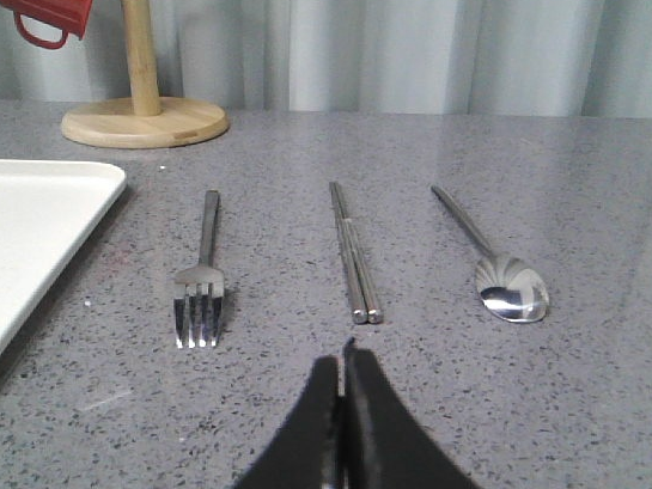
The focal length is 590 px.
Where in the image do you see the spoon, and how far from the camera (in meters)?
(500, 275), 0.316 meters

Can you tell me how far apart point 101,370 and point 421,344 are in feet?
0.457

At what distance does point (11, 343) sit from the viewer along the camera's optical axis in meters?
0.263

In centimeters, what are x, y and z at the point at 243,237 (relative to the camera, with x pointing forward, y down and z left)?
(36.6, -0.4, 5.1)

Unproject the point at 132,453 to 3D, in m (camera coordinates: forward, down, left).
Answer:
(0.209, 0.073, 0.068)

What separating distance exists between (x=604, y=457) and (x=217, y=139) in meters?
0.424

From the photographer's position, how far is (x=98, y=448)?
0.692ft

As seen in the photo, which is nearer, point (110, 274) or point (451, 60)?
point (110, 274)

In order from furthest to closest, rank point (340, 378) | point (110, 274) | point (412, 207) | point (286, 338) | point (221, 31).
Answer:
point (221, 31), point (412, 207), point (110, 274), point (286, 338), point (340, 378)

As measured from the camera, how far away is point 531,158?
1.728 ft

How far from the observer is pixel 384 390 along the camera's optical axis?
0.096 metres

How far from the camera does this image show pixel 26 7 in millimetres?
479

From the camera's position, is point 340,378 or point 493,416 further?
point 493,416

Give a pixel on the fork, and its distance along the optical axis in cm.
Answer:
[202,273], 29.8 cm

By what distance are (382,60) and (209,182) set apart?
0.284 meters

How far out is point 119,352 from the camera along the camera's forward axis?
0.853 feet

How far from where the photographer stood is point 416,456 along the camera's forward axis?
0.077m

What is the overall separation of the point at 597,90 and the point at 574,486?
0.574 m

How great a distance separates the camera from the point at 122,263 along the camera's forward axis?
330 millimetres
